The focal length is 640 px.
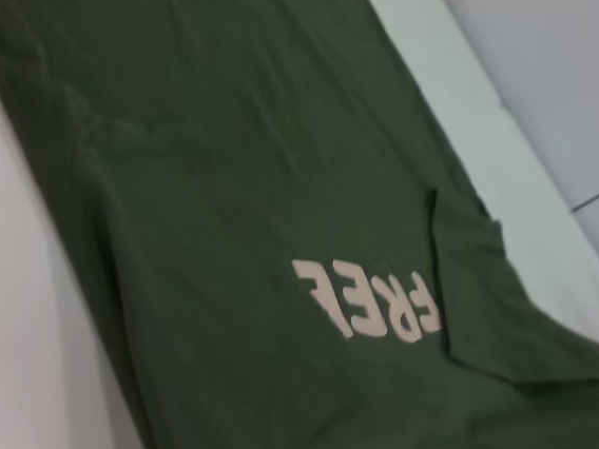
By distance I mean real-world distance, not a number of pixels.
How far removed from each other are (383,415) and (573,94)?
71.6cm

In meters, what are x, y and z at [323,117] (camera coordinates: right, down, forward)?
(0.019, -0.084, 0.508)

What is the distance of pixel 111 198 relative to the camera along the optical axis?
286 mm

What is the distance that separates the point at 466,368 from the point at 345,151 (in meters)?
0.185

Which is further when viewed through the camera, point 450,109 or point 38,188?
point 450,109

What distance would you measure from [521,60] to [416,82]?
0.341 metres

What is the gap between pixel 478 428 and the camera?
416mm

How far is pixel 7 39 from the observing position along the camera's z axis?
1.008 ft

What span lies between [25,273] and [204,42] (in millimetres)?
240

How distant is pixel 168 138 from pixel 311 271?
0.114 m

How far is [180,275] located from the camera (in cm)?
30.2

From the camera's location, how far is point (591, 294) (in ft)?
2.480

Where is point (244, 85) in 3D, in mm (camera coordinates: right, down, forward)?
(-38, -96, 447)

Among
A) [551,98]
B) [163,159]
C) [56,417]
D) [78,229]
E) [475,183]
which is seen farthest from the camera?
[551,98]

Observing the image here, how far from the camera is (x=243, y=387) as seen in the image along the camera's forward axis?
292 mm

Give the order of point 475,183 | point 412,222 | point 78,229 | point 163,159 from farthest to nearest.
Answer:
point 475,183 → point 412,222 → point 163,159 → point 78,229

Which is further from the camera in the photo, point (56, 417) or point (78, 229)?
point (78, 229)

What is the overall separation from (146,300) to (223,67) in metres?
0.218

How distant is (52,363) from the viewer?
24.0 cm

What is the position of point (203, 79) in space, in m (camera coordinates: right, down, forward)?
(-0.062, -0.093, 0.415)

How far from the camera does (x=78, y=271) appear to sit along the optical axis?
0.269m

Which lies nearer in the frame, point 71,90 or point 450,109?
point 71,90

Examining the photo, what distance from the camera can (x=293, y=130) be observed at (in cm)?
46.4
